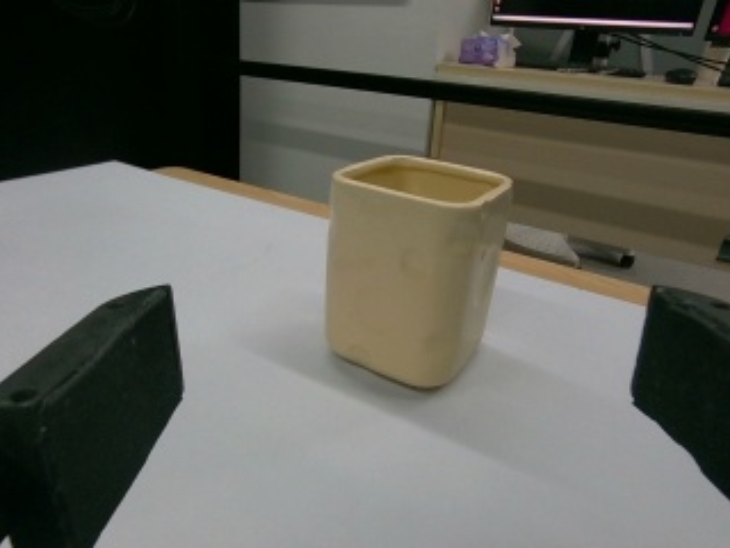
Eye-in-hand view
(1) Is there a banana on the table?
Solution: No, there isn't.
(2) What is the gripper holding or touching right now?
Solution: Nothing; its jaws are open.
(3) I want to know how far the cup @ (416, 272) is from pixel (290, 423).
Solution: Just about 9.5 centimeters.
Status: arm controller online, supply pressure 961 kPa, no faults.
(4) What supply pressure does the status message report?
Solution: The reported supply pressure is 961 kPa.
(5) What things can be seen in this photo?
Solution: Cream square cup, white-topped table, gripper jaws, monitors, desk, purple item with tissue-like white top, computer mouse.
